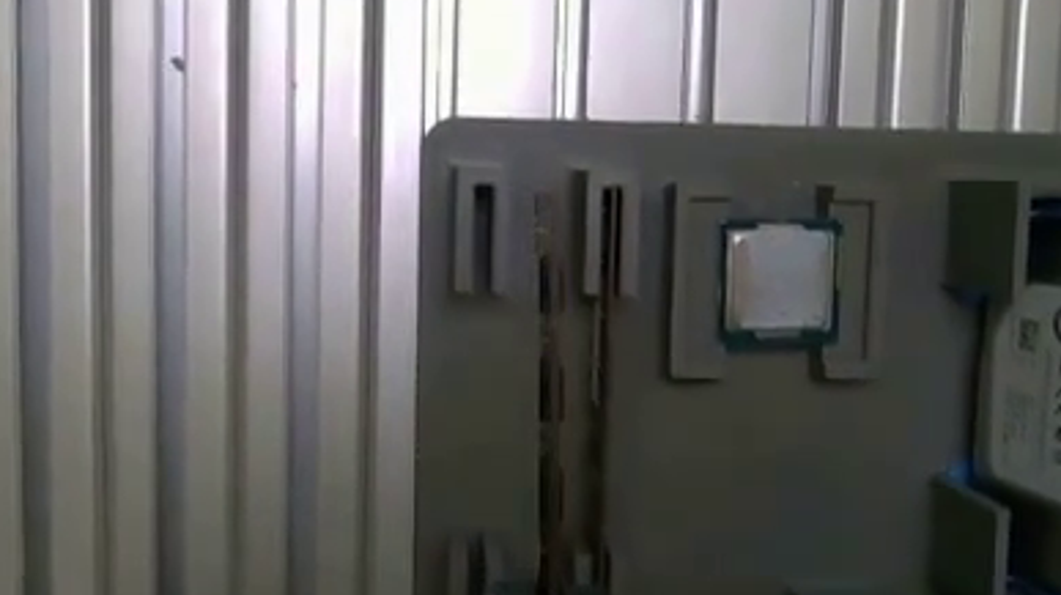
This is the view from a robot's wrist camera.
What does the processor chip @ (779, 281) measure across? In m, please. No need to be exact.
0.03 m

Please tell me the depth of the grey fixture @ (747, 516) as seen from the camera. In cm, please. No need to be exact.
Approximately 33 cm.

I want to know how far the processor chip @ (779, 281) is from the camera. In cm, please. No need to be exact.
About 31 cm from the camera.

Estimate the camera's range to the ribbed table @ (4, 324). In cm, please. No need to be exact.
The ribbed table @ (4, 324) sits about 32 cm away.

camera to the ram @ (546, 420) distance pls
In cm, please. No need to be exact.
Somewhere near 32 cm.

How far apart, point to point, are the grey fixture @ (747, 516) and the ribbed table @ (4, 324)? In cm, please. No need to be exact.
Estimated: 23 cm.

